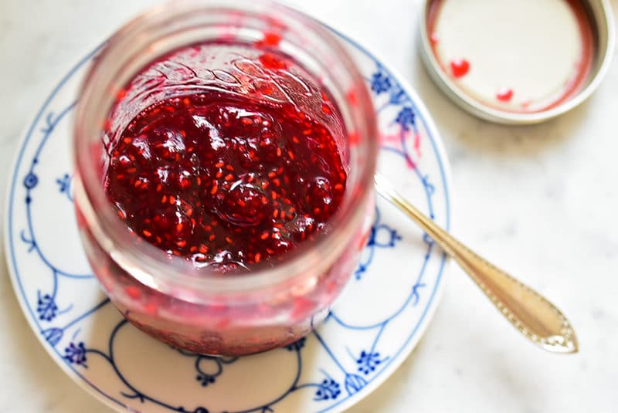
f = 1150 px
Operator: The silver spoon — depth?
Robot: 0.365 m
